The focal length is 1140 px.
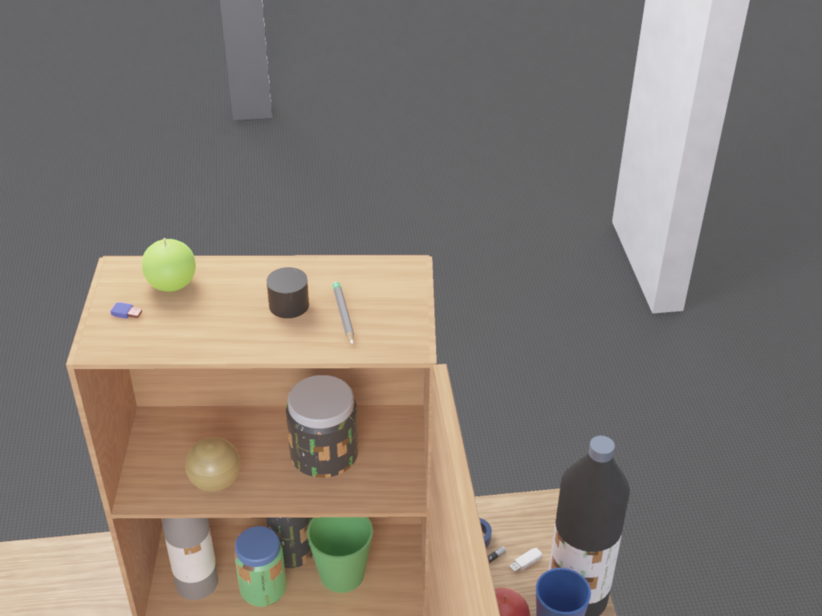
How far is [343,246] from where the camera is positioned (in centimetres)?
323.1

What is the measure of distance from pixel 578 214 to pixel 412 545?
186.8cm

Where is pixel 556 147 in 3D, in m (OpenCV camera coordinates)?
(0.463, -0.509, 3.627)

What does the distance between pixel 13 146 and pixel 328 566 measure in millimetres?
2515

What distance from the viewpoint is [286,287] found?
1.263 m

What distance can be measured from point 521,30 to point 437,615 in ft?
10.480

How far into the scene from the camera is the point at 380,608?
1.581 metres

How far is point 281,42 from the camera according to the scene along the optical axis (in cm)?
415.1

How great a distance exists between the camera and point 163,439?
1479 mm

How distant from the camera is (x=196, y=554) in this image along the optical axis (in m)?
1.529

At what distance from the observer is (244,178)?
3.486m

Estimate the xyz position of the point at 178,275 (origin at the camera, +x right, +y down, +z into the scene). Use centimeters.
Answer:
(-26.1, -3.7, 128.3)

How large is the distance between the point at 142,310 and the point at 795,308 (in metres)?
2.197

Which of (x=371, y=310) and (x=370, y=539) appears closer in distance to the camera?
(x=371, y=310)

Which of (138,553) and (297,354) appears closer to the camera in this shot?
(297,354)

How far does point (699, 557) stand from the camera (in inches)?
95.36

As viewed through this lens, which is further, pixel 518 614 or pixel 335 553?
pixel 335 553
